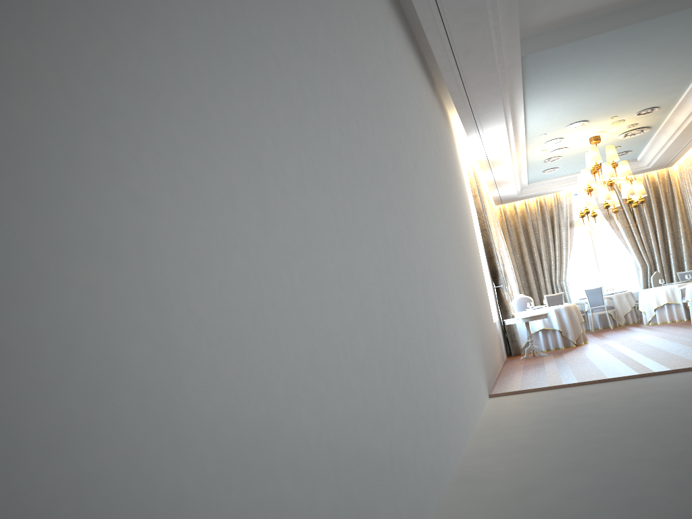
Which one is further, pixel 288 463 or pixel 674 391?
pixel 674 391

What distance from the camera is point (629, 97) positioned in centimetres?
1083

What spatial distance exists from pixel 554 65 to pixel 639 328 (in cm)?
758

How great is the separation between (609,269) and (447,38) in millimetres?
19467

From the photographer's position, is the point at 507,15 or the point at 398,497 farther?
the point at 507,15

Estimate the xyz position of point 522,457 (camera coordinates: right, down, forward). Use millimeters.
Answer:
(1233, 1384, 4182)

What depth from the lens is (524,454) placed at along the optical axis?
4268 millimetres

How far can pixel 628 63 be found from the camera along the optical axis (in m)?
9.16

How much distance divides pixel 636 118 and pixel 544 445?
10.00 meters

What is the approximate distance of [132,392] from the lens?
1.13 m

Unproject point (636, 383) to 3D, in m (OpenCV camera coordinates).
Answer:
(3.12, 1.33, 6.45)

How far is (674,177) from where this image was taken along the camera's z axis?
56.0 feet

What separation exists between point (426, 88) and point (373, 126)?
4011 mm

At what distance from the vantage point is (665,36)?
8.37 metres

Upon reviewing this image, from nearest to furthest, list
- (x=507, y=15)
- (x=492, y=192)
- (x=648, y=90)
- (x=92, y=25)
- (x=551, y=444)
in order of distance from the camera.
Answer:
(x=92, y=25) → (x=551, y=444) → (x=507, y=15) → (x=648, y=90) → (x=492, y=192)

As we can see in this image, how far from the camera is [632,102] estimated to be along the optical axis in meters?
11.2

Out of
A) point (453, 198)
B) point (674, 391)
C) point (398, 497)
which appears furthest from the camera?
point (453, 198)

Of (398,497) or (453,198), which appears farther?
(453,198)

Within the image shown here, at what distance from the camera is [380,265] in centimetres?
326

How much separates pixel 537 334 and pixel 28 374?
1203 centimetres

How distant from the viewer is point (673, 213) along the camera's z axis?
17.0 meters

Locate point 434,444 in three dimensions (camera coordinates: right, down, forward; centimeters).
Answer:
(54, 112, 365)

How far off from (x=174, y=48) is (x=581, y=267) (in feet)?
80.2
